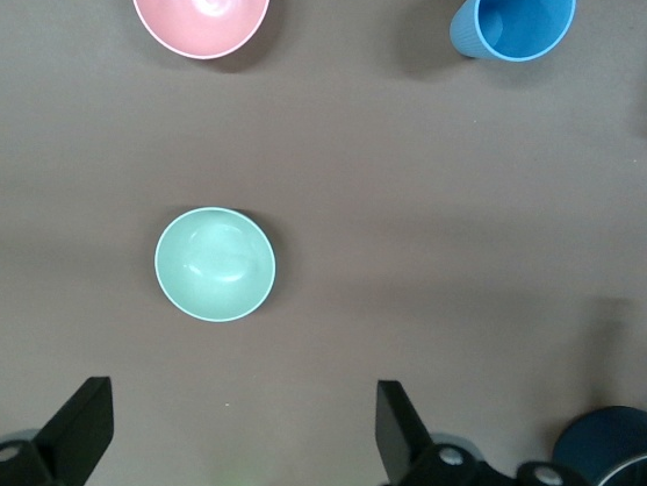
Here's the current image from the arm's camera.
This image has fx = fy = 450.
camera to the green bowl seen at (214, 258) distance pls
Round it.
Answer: about 56 centimeters
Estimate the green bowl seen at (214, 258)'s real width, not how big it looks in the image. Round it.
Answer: about 14 centimeters
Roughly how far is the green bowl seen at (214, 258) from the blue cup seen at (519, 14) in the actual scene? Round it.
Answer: about 42 centimeters
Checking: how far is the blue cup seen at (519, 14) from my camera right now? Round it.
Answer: about 44 centimeters
